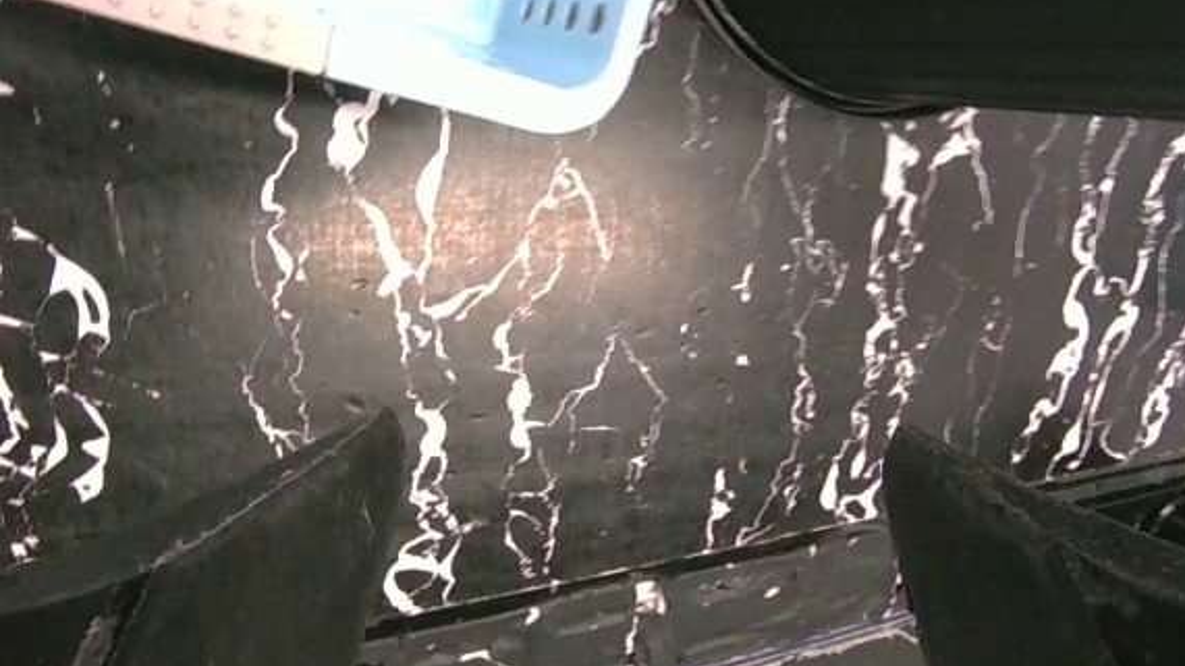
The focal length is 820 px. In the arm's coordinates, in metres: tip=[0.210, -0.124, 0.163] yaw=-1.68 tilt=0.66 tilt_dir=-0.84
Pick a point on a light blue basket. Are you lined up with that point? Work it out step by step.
Light blue basket: pixel (532, 48)
Spot straight below the gripper: (442, 235)
Offset right in the image: about 0.021 m
Offset up in the image: about 0.061 m
Image right, in the arm's axes = (cos(yaw), sin(yaw)) = (cos(-1.68), sin(-1.68)) = (-0.109, -0.994)
Image up, in the arm's axes = (-sin(yaw), cos(yaw)) = (0.994, -0.109)
Move = offset right * image right + offset up * image up = 0.021 * (-0.109, -0.994) + 0.061 * (0.994, -0.109) = (0.058, -0.028) m
New position = tip + move = (0.210, -0.124) + (0.058, -0.028) = (0.268, -0.152) m
Distance to move = sqrt(0.058^2 + (-0.028)^2) = 0.064 m
Lined up (within 0.02 m)? 0.064 >= 0.02, so no
